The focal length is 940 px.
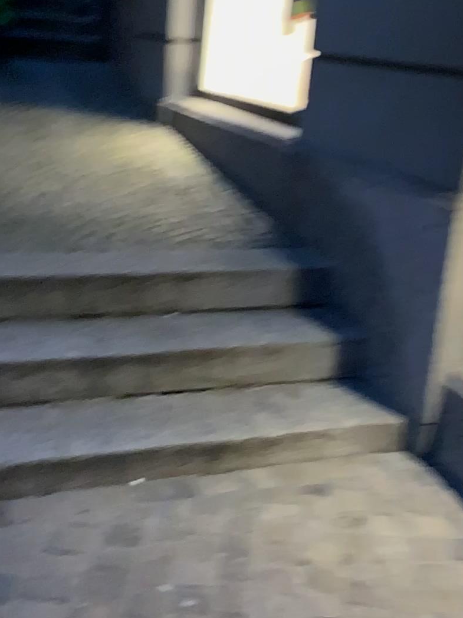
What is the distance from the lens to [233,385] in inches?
113

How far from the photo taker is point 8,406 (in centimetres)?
262

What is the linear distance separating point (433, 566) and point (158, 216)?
1.96 m

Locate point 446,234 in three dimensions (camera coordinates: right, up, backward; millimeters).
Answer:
(614, 214, -2706)

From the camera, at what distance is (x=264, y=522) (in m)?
2.38

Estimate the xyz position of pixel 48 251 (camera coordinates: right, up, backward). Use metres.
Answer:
(-0.58, 0.18, -2.99)

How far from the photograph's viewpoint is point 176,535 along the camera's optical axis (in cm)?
229

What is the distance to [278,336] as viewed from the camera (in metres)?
2.87

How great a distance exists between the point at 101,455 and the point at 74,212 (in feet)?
4.86

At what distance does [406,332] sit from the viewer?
9.27ft

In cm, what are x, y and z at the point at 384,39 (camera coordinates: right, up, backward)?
(44, 78, -273)

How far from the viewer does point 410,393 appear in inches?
109

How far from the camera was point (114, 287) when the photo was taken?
9.88 feet

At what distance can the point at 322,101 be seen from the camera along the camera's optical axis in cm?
284
